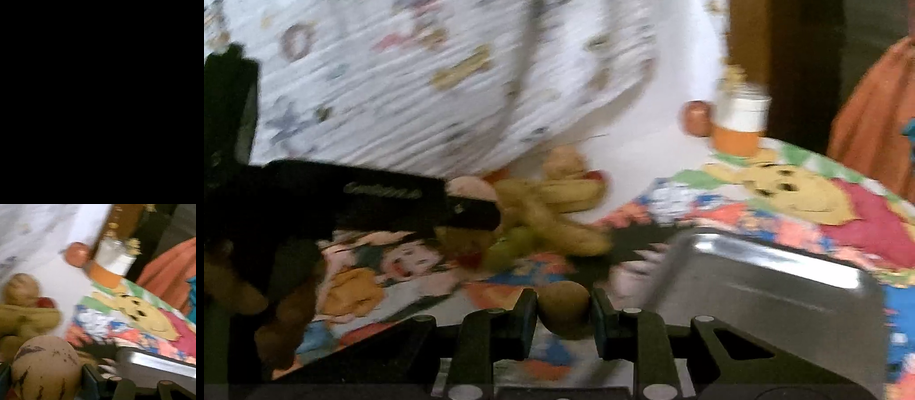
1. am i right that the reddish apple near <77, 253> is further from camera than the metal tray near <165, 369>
Yep
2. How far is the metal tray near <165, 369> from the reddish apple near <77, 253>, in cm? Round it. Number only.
33
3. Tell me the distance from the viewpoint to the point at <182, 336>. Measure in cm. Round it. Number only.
51
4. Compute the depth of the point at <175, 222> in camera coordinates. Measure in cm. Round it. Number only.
73
